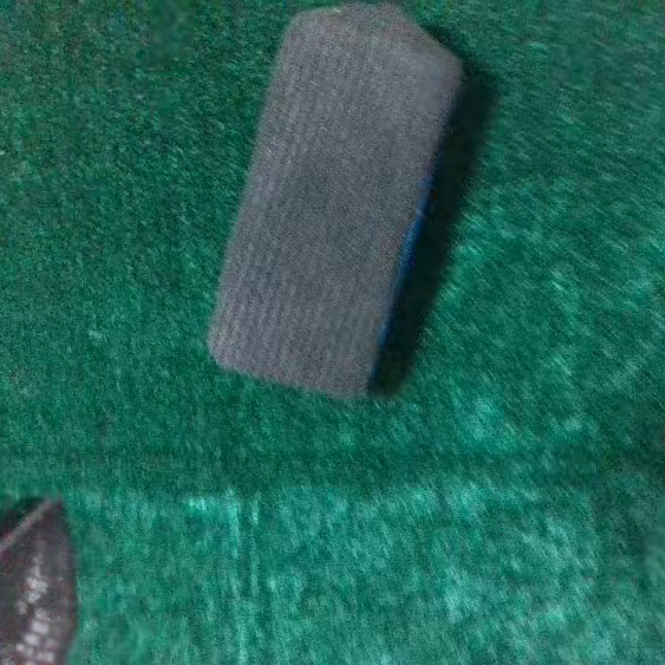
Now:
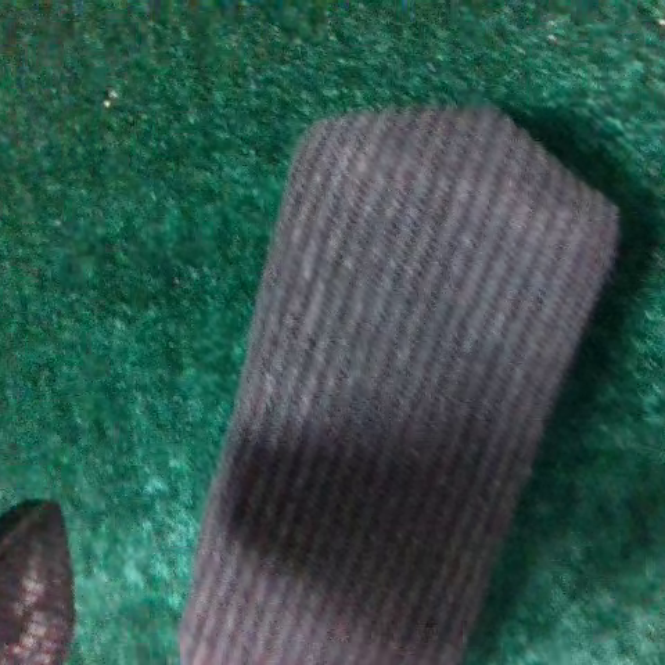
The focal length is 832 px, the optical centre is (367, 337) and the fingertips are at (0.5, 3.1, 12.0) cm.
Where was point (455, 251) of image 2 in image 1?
[370, 74]
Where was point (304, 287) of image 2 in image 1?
[289, 97]
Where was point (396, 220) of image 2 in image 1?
[340, 58]
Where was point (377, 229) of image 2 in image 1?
[329, 62]
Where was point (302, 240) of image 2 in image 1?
[288, 71]
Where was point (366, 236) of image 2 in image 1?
[324, 66]
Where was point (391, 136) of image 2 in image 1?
[337, 16]
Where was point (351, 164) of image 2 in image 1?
[316, 30]
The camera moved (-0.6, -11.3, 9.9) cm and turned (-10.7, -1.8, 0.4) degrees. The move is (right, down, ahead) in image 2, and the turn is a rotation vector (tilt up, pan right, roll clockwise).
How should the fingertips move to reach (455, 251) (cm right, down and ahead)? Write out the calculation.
Match in image 1: (370, 74)
Lens distortion: small
With the camera's turn undone = (370, 74) rotated by (10.7, 1.8, -0.4) degrees = (395, -110)
Parallax in y = -110 - 251 = -361 px
Pixels from centre = -110 - 337 = -447 px
Depth = (focal length · move down - pixels from centre · move ahead) / parallax = (832 · (-11.3) - (-447) · 9.9) / (-361) = (-9401.6 - (-4425.3)) / (-361) = -4976.3 / (-361) = 13.8 cm
Right of the camera = (x - centre x) · depth / focal length = (455 - 367) · 13.8 / 832 = 1.5 cm
Down from the camera = (y - centre y) · depth / focal length = (251 - 337) · 13.8 / 832 = -1.4 cm
From the fingertips = (right, down, depth) - fingertips = (1.5, -1.4, 13.8) - (0.5, 3.1, 12.0) = (1.0, -4.5, 1.8) cm
Would closing now pinch that exact spot? no
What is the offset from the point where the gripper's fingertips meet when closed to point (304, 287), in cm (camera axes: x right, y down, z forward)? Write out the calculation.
Match in image 1: (289, 97)
Lens distortion: small
With the camera's turn undone = (289, 97) rotated by (10.7, 1.8, -0.4) degrees = (308, -82)
Parallax in y = -82 - 287 = -369 px
Pixels from centre = -82 - 337 = -419 px
Depth = (focal length · move down - pixels from centre · move ahead) / parallax = (832 · (-11.3) - (-419) · 9.9) / (-369) = (-9401.6 - (-4148.1)) / (-369) = -5253.5 / (-369) = 14.2 cm
Right of the camera = (x - centre x) · depth / focal length = (304 - 367) · 14.2 / 832 = -1.1 cm
Down from the camera = (y - centre y) · depth / focal length = (287 - 337) · 14.2 / 832 = -0.9 cm
From the fingertips = (right, down, depth) - fingertips = (-1.1, -0.9, 14.2) - (0.5, 3.1, 12.0) = (-1.6, -4.0, 2.2) cm
Would closing now pinch that exact spot? no
